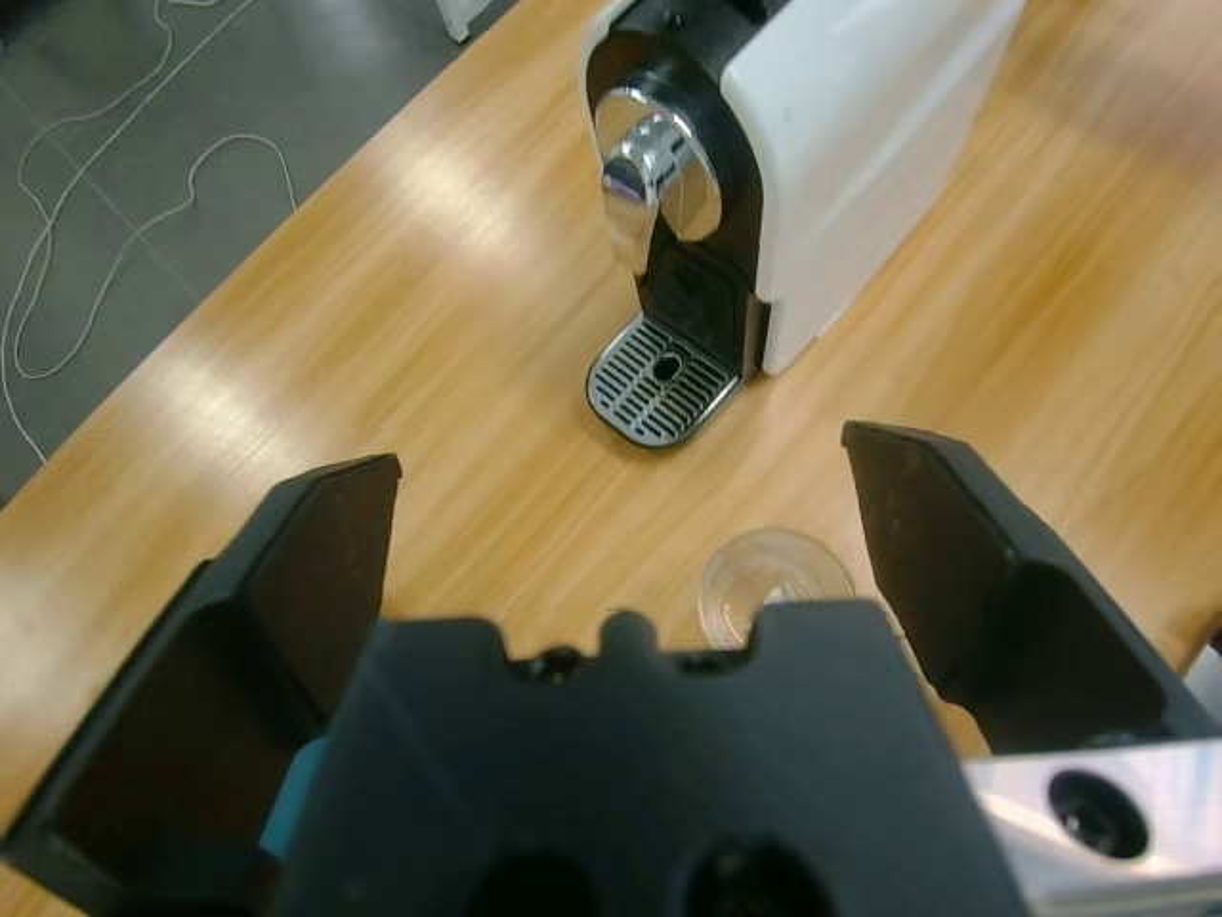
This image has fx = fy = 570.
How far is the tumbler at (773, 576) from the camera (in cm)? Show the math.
Physical size: about 8.7 cm
Edges: (698, 608), (832, 551)
Size in pixels = sqrt((832 - 698)^2 + (608 - 551)^2) = 146 px
Depth = focal length * physical size / size in pixels = 570 * 8.7 / 146 = 34.0 cm
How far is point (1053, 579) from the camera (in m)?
0.071
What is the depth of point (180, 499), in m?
0.428
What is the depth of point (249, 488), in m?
0.421
